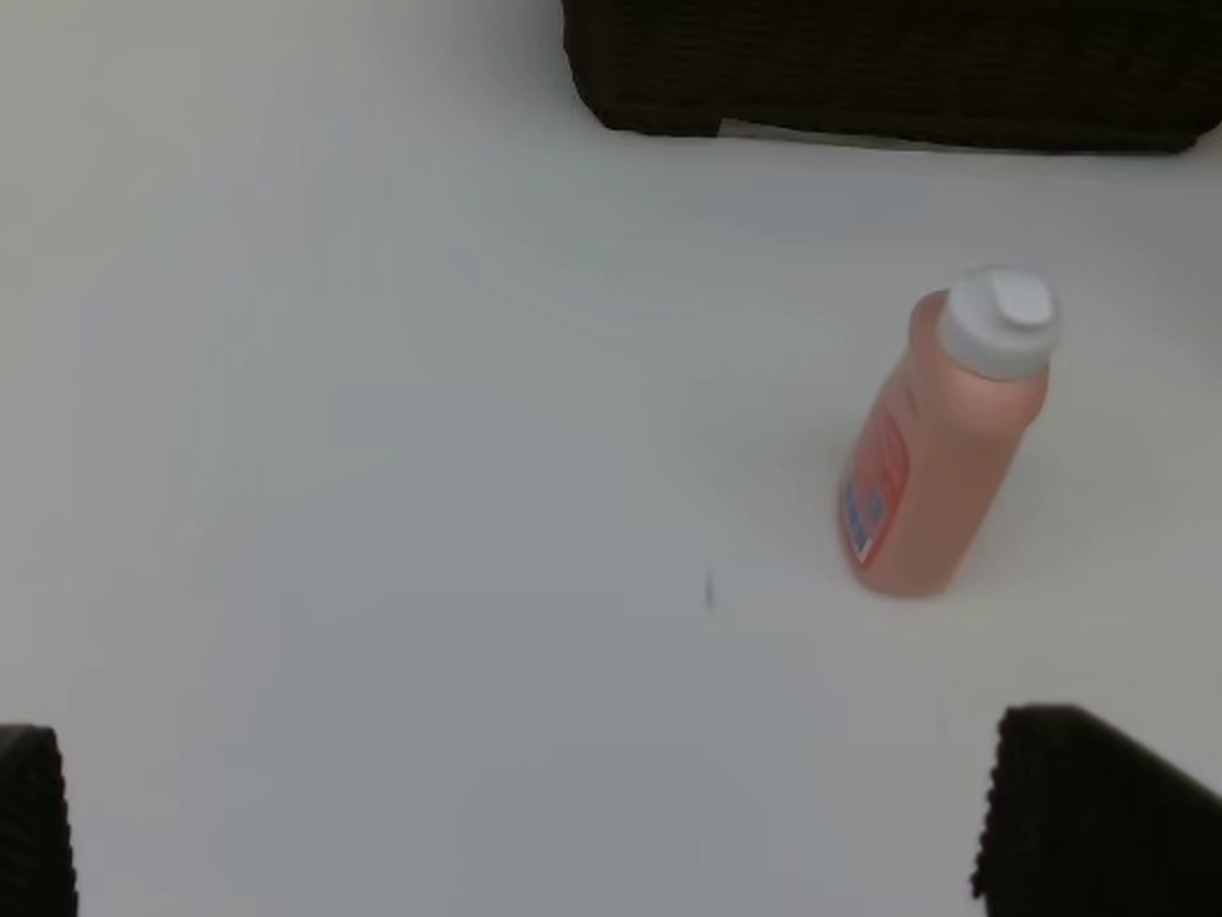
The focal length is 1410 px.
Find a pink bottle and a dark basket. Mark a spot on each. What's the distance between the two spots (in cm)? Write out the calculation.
Pink bottle: pixel (943, 441), depth: about 35.0 cm
Dark basket: pixel (876, 10), depth: about 46.3 cm
Gap across the image: about 13.9 cm
Depth gap = 46.3 - 35.0 = 11.3 cm
Straight-line distance = sqrt(gap across the image^2 + depth gap^2) = sqrt(13.9^2 + 11.3^2) = 17.9 cm
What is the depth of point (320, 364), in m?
0.463
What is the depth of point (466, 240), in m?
0.500
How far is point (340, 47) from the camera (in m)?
0.562
